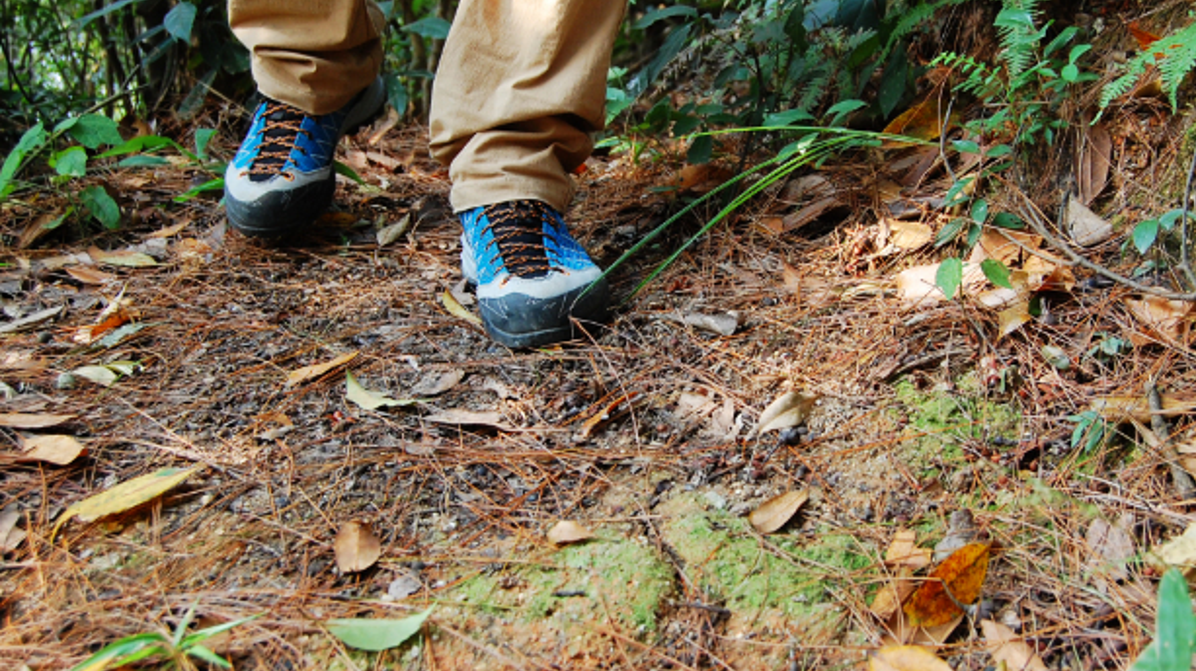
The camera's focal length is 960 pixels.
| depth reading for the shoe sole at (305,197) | 892 millimeters |
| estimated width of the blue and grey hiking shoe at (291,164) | 102 millimeters |
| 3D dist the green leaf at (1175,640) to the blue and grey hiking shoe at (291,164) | 803 millimeters |
